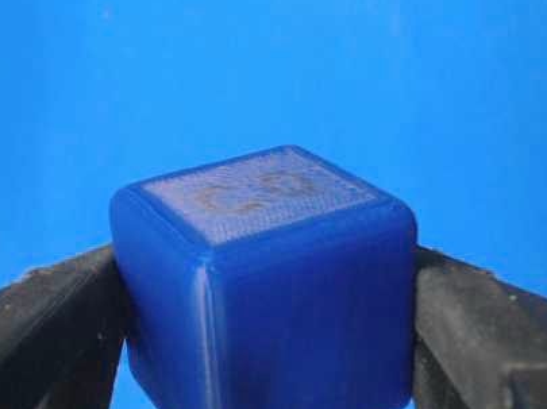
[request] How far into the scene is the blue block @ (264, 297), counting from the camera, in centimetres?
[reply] 11.8
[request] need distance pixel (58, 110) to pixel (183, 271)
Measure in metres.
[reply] 0.342
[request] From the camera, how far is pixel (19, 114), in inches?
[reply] 17.2
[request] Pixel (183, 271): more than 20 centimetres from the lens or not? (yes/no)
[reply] No.
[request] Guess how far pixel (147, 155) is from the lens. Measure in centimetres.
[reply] 43.6
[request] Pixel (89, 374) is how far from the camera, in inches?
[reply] 5.1
